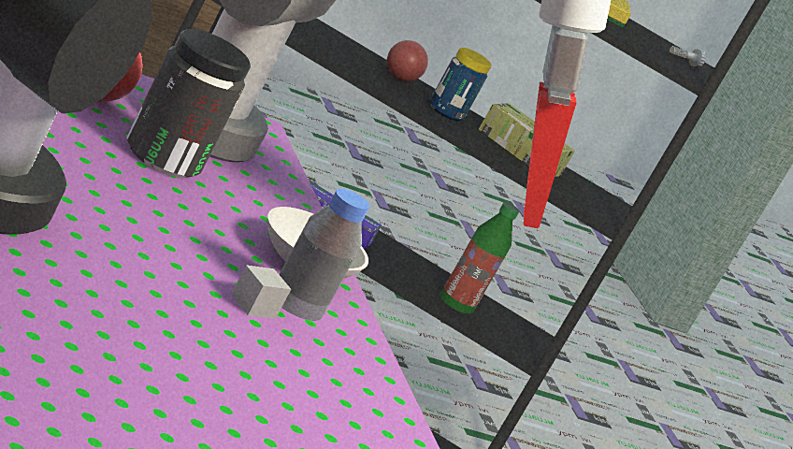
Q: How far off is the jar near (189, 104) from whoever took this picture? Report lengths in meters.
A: ~1.70 m.
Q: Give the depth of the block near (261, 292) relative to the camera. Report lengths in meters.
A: ~1.56 m.
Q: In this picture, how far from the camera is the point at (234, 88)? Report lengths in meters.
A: ~1.71 m.
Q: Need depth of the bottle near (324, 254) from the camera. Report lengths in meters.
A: ~1.59 m.
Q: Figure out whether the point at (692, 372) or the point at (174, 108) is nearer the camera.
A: The point at (174, 108).
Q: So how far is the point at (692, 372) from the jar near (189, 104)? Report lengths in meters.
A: ~2.76 m.
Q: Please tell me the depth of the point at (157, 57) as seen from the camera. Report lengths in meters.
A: ~3.63 m.
